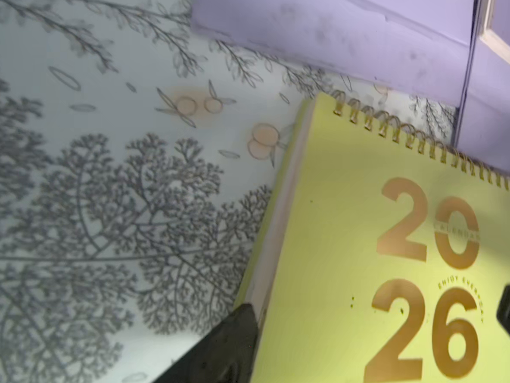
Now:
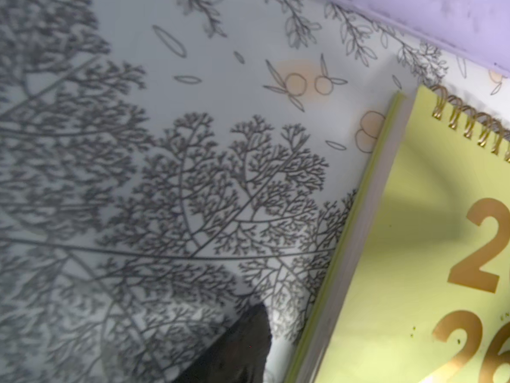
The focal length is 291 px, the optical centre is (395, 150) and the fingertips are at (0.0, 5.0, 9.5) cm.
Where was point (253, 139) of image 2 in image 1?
[148, 154]
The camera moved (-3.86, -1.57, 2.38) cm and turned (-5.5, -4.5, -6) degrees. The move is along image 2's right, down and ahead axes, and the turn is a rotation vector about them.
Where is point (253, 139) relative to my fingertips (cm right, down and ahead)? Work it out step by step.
Same point in image 1: (148, 154)
Lens distortion: small
Without the rotation = (148, 154) rotated by (5.5, 4.5, 6) degrees = (186, 103)
Parallax in x = 186 − 253 = -67 px
Pixels from centre = 186 − 395 = -209 px
Depth = (focal length × move right − pixels from centre × move ahead) ÷ parallax = (291 × (-3.86) − (-209) × 2.38) ÷ (-67) = (-1123.26 − (-497.42)) ÷ (-67) = -625.84 ÷ (-67) = 9.3 cm
Right of the camera = (x − centre x) × depth ÷ focal length = (253 − 395) × 9.3 ÷ 291 = -4.5 cm
Down from the camera = (y − centre y) × depth ÷ focal length = (139 − 150) × 9.3 ÷ 291 = -0.4 cm
From the fingertips = (right, down, depth) − fingertips = (-4.5, -0.4, 9.3) − (0.0, 5.0, 9.5) = (-4.5, -5.4, -0.2) cm
Between the fingers? no
